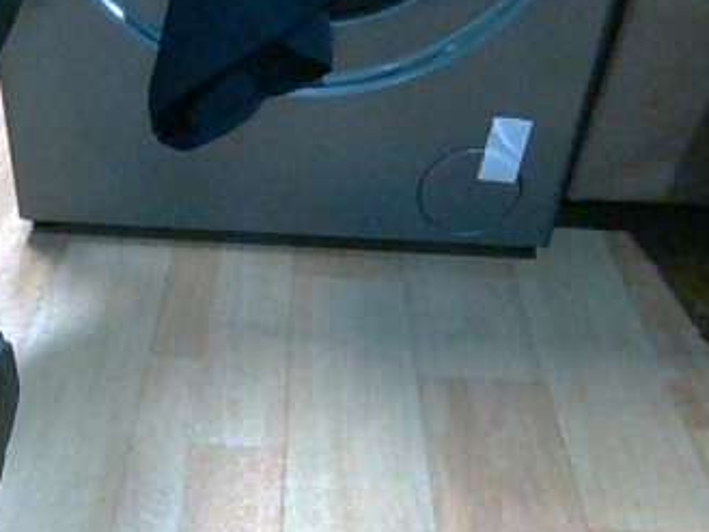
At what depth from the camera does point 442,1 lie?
33.44 inches

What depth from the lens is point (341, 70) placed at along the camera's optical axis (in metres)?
0.89

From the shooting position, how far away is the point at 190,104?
817 millimetres

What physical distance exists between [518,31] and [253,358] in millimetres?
424

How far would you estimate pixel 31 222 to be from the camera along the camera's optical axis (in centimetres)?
98.6

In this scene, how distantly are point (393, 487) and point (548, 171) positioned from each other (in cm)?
40.9

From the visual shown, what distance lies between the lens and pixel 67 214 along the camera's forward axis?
38.74 inches

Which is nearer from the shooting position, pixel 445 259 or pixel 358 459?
pixel 358 459

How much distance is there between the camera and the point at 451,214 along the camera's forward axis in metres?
1.02

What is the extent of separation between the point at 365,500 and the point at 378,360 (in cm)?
17.4

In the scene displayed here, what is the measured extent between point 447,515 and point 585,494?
13.0 cm

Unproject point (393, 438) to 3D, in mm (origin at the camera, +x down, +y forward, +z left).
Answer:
(158, 814, -34)

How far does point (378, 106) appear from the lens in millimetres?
919

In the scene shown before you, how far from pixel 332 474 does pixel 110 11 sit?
1.634 ft

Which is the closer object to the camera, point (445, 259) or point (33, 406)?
point (33, 406)

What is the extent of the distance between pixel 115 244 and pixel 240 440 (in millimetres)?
318

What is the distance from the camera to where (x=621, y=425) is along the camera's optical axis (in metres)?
0.86

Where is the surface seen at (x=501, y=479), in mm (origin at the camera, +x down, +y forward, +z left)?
(188, 790, -128)

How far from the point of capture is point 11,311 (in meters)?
0.87

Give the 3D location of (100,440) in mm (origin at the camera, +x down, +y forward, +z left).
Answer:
(157, 767, 229)
